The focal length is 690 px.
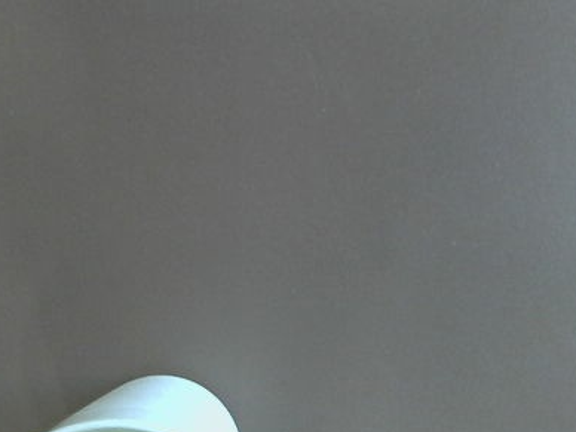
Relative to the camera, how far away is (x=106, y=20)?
24.4cm

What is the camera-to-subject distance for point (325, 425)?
253mm

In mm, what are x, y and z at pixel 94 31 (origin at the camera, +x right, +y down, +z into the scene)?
(-70, -67, 244)

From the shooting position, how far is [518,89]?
251 millimetres

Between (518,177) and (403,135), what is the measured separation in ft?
0.145

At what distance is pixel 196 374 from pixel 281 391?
3.1 centimetres

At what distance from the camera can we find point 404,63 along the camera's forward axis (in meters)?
0.249

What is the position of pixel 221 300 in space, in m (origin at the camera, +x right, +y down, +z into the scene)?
(-0.024, 0.031, 0.250)

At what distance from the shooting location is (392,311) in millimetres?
253

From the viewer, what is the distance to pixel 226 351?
0.821 ft

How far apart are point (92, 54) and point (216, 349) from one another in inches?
4.59

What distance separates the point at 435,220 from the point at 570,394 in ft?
0.260

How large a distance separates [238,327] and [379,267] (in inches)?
2.18

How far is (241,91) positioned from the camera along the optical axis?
24.7cm

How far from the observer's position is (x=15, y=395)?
247mm

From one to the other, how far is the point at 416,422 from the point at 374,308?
0.044 meters

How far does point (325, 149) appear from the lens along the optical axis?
0.249 m

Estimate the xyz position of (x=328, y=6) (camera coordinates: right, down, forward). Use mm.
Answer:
(15, -76, 247)
